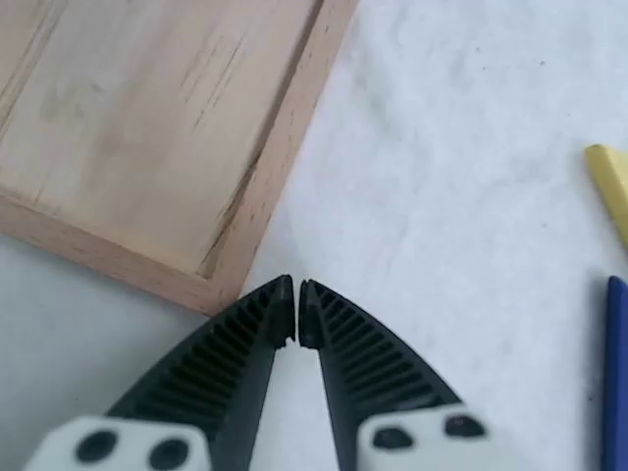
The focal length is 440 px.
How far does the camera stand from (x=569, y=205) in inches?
5.48

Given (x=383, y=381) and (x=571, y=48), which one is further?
(x=571, y=48)

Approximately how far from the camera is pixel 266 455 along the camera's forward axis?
0.129 meters

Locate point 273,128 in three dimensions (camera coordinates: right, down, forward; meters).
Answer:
(-0.016, -0.033, 0.135)

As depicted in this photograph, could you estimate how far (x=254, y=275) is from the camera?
0.132 metres

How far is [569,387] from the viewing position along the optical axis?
0.441 feet

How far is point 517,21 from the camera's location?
144 millimetres

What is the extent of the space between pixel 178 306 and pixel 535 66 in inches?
5.30

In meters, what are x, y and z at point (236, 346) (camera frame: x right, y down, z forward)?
(-0.020, 0.026, 0.103)

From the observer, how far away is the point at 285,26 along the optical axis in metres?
0.139

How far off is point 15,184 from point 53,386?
6.0cm

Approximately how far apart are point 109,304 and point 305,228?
6.1 centimetres

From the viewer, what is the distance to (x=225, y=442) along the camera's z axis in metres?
0.080

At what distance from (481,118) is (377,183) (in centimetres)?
3.9

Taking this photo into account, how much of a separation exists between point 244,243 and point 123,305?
3.9 centimetres

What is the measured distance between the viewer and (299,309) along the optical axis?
124 millimetres

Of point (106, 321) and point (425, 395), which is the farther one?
point (106, 321)

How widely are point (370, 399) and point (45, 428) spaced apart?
10.2 centimetres

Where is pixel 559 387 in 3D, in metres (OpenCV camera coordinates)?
(0.071, 0.046, 0.134)

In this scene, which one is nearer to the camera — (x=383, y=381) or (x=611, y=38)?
(x=383, y=381)

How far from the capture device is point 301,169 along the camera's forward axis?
0.136 metres
